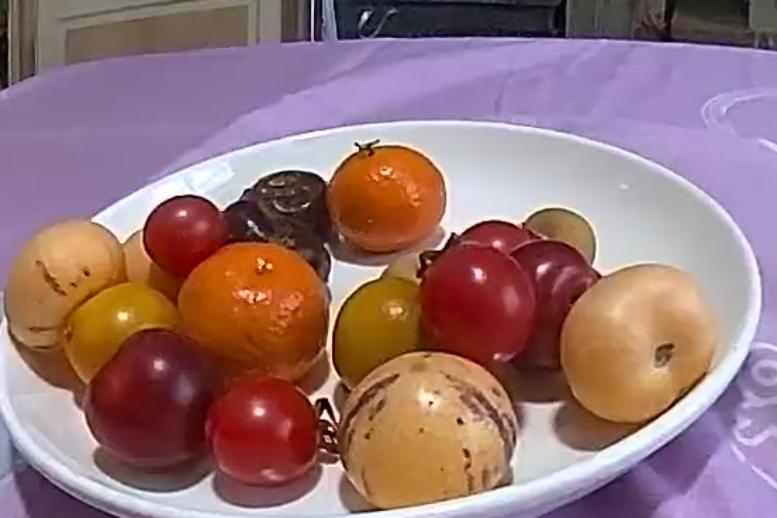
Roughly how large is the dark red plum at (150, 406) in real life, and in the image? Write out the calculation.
Actual span ≈ 4.0 cm
Opposite edges: (135, 469), (170, 330)
Span in pixels = √((170 - 135)² + (469 - 330)²) = 143 px
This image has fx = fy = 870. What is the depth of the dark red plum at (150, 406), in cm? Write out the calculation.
Distance = focal length · actual span / span in pixels = 870 · 4.0 / 143 = 24.3 cm
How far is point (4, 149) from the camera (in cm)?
54.8
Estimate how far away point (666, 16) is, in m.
1.279
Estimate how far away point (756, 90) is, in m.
0.532
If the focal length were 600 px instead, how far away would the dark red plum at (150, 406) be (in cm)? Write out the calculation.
Distance = focal length · actual span / span in pixels = 600 · 4.0 / 143 = 16.8 cm
